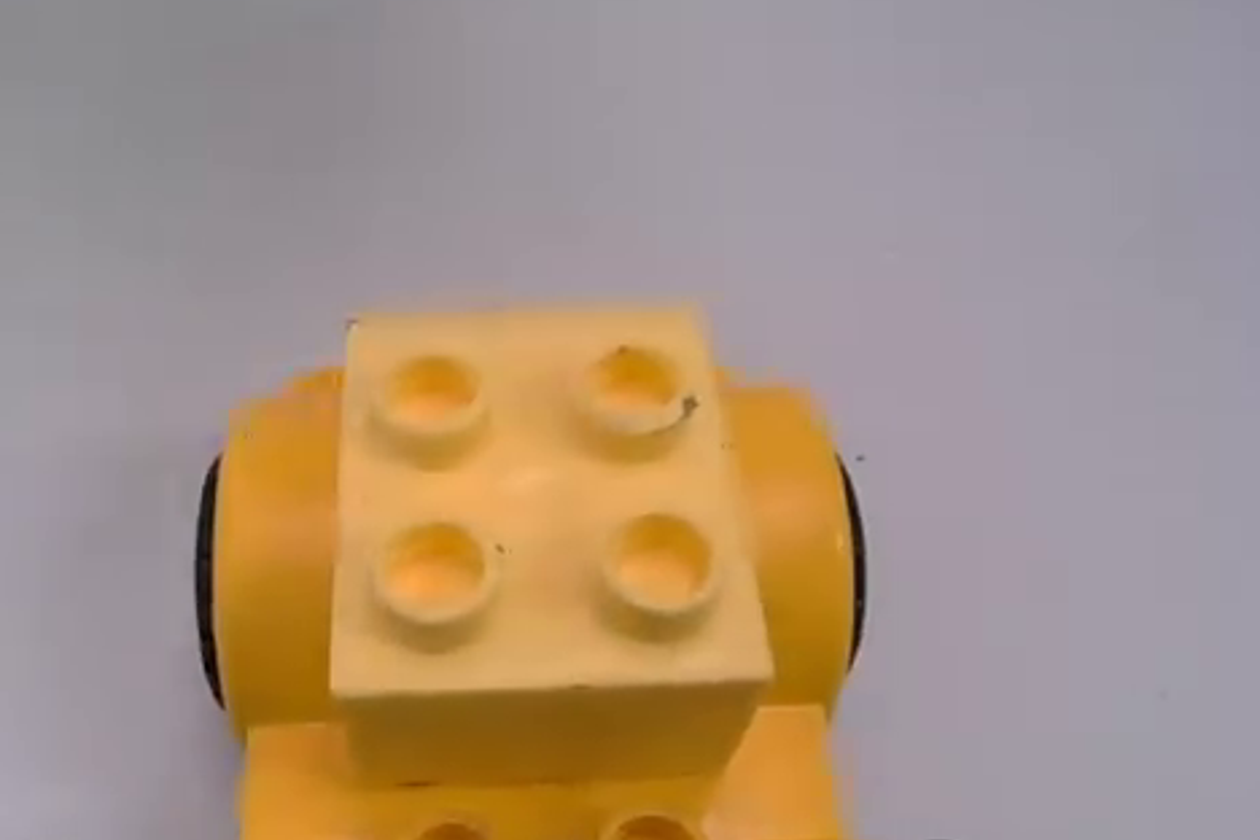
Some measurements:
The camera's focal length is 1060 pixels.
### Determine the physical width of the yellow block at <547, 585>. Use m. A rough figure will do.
Roughly 0.03 m.

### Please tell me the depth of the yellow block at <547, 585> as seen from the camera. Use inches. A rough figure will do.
Estimated at 3 in.

